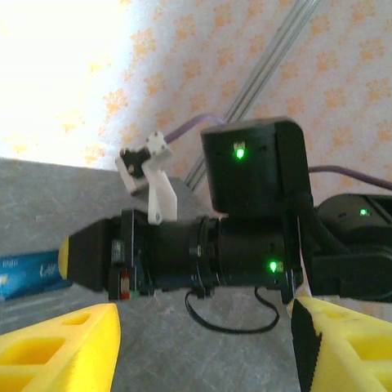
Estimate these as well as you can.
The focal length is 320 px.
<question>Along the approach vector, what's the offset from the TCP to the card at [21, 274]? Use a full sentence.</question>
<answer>The approach-axis offset between the TCP and the card at [21, 274] is 14.9 centimetres.</answer>
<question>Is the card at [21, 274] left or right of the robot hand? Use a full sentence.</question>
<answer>To grasp the card at [21, 274], the jaws have to slide left.</answer>
